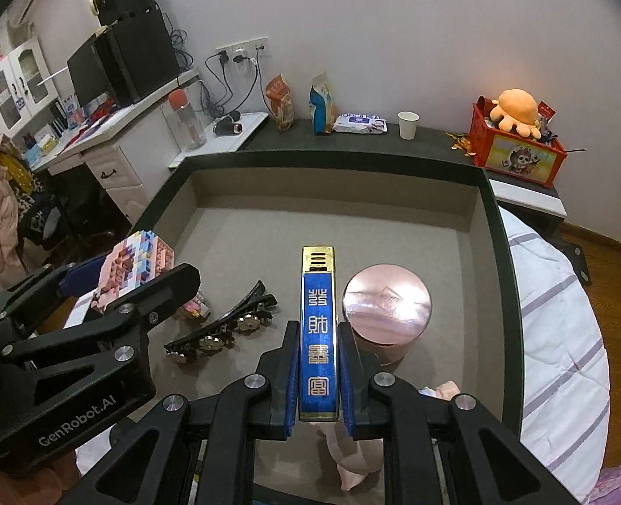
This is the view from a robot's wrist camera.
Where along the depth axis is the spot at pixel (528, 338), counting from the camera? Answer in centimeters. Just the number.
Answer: 14.4
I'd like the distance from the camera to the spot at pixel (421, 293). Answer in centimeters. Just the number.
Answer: 12.9
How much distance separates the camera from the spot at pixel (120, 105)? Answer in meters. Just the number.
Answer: 0.761
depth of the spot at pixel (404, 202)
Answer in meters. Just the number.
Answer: 0.224
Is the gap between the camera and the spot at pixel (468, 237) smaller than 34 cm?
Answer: Yes.
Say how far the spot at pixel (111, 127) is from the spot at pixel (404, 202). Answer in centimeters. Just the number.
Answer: 94.4
